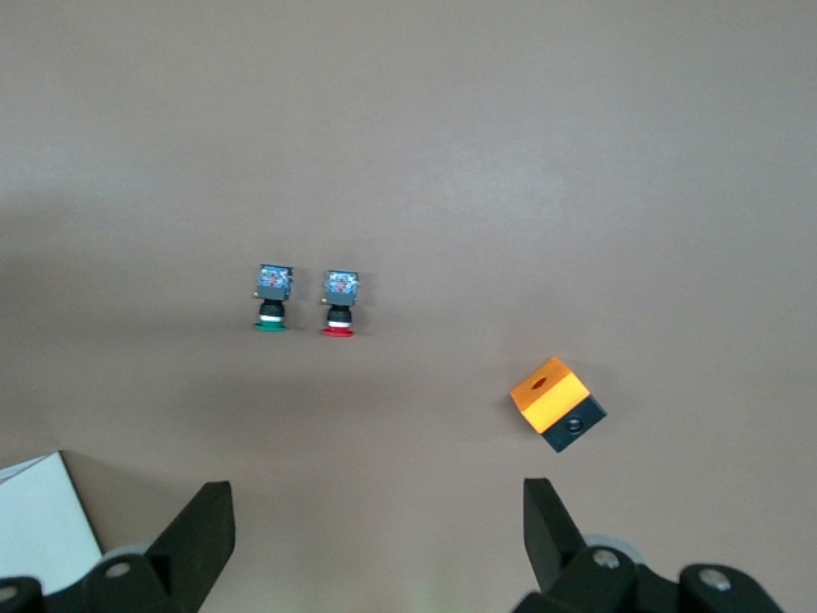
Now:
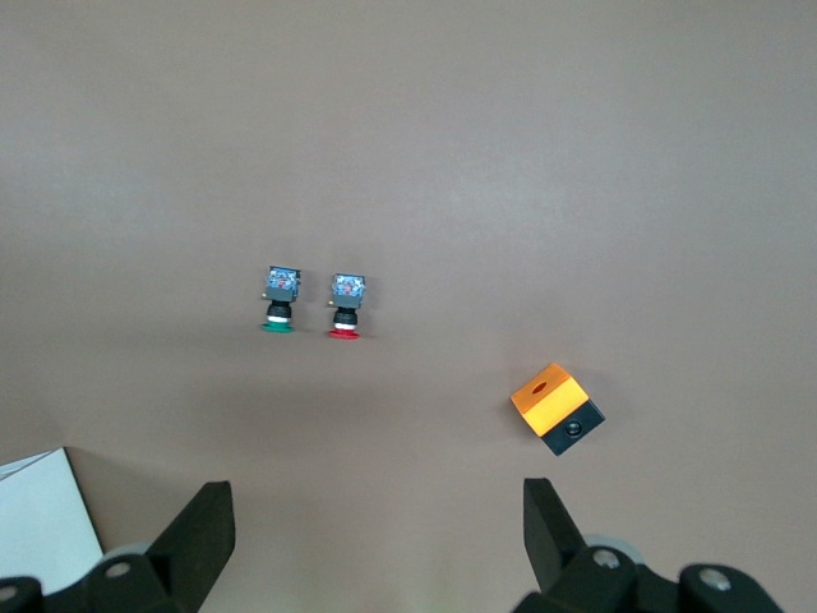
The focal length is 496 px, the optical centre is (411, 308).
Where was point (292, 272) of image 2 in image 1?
[284, 270]
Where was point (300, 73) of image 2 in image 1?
[287, 64]
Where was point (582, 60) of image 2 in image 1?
[579, 43]
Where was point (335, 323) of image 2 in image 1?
[328, 321]
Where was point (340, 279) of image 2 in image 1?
[332, 275]
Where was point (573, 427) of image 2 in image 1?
[574, 423]
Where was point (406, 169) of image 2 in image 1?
[398, 161]
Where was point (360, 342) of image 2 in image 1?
[355, 340]
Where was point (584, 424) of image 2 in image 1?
[585, 420]
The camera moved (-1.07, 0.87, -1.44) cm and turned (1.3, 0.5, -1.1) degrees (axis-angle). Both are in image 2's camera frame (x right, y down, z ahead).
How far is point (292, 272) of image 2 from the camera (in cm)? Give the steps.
In image 1: (284, 270)
Lens distortion: small
Corrected for the turn = (284, 270) rotated by (-1.3, -0.5, 1.1) degrees = (280, 279)
Shift in x = 280 - 292 = -12 px
Pixels from centre = 280 - 411 = -131 px
Depth = (focal length · move right - pixels from centre · move ahead) / shift = (496 · (-1.07) - (-131) · (-1.44)) / (-12) = (-530.72 - 188.64) / (-12) = -719.36 / (-12) = 59.9 cm
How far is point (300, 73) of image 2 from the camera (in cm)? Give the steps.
In image 1: (287, 64)
Lens distortion: small
Corrected for the turn = (287, 64) rotated by (-1.3, -0.5, 1.1) degrees = (288, 75)
Shift in x = 288 - 300 = -12 px
Pixels from centre = 288 - 411 = -123 px
Depth = (focal length · move right - pixels from centre · move ahead) / shift = (496 · (-1.07) - (-123) · (-1.44)) / (-12) = (-530.72 - 177.12) / (-12) = -707.84 / (-12) = 59.0 cm
